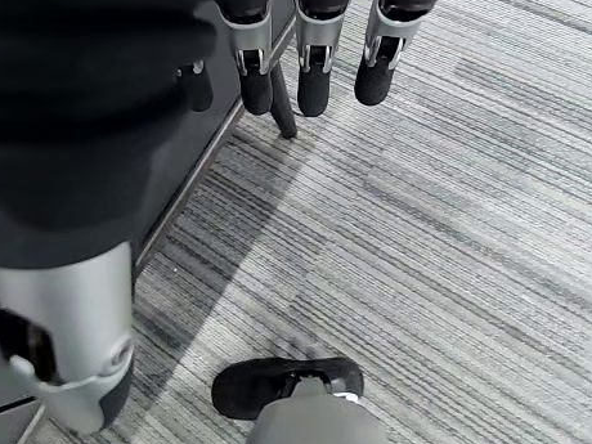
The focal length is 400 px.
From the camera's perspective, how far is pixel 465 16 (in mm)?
617

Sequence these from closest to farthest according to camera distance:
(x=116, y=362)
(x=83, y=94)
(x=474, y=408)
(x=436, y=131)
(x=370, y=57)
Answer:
1. (x=83, y=94)
2. (x=116, y=362)
3. (x=370, y=57)
4. (x=474, y=408)
5. (x=436, y=131)

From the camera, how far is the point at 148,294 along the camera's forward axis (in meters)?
0.59

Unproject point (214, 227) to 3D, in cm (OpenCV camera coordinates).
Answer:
(-12.1, 0.7, 59.5)

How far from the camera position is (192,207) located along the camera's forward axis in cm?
60.5

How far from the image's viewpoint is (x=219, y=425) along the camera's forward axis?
1.754ft

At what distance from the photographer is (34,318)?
0.07m

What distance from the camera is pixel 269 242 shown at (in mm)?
579

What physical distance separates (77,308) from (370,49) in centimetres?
12.3

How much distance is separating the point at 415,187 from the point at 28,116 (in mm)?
557

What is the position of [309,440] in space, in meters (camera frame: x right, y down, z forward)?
(0.008, 0.130, 0.248)

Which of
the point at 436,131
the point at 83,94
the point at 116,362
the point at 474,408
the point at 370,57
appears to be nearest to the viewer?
the point at 83,94

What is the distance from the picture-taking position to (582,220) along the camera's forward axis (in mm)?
536

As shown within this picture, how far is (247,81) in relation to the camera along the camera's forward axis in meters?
0.18

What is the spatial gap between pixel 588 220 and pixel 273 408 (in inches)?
18.41

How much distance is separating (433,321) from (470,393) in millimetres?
91

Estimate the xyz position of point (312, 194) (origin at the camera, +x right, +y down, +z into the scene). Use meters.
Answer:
(0.023, -0.040, 0.585)

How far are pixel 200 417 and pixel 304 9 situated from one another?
54.0 cm

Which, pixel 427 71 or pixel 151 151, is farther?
pixel 427 71

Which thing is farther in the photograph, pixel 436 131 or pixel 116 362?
pixel 436 131

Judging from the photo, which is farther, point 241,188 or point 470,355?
point 241,188

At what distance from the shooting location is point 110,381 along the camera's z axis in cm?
8.3

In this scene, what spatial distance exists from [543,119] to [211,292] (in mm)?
516
